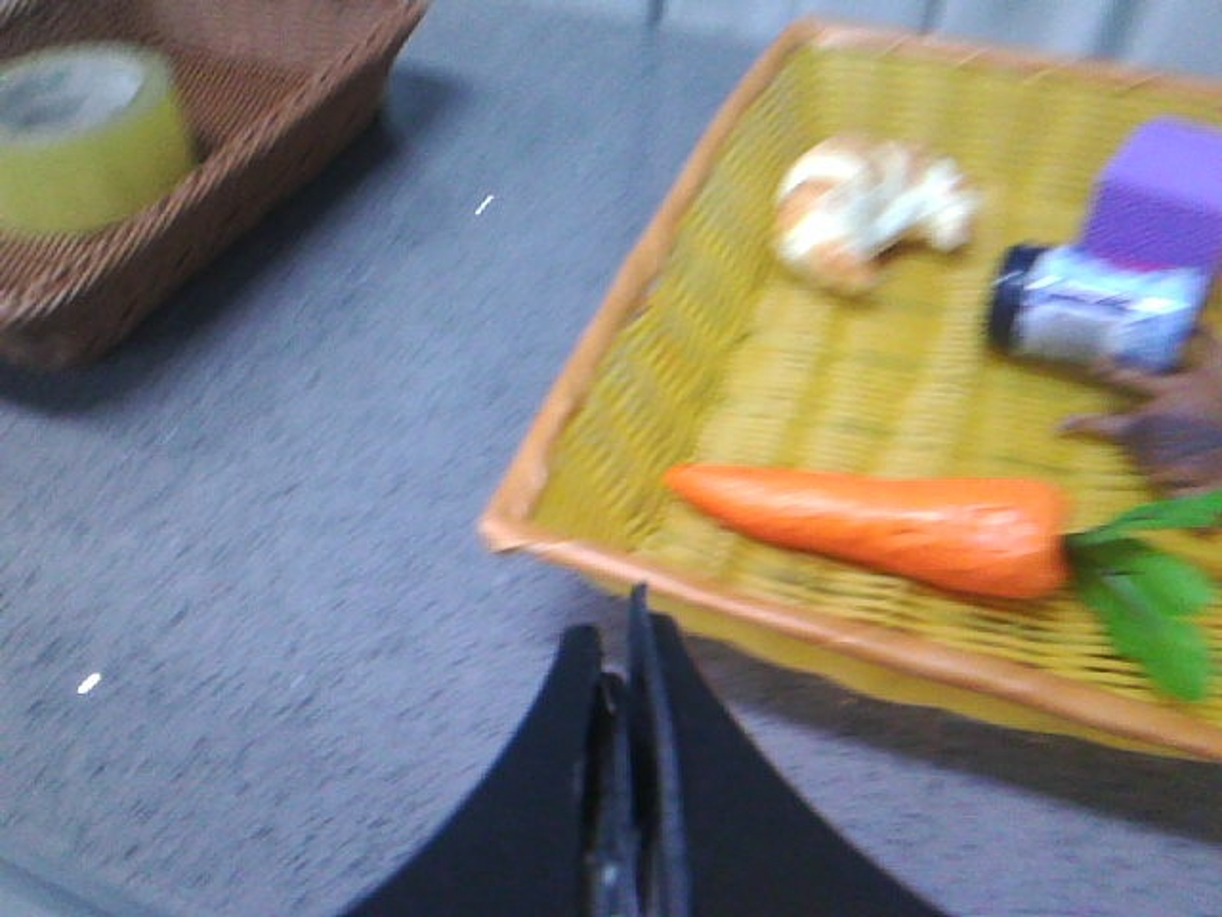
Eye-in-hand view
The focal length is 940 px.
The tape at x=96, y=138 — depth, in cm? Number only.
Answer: 47.2
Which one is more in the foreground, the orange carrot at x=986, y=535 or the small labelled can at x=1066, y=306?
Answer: orange carrot
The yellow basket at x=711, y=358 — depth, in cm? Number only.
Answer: 42.8
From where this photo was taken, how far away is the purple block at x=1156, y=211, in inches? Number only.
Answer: 16.5
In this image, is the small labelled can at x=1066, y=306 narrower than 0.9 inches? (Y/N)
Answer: N
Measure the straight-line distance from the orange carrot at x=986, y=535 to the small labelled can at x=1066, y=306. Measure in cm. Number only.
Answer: 13.9
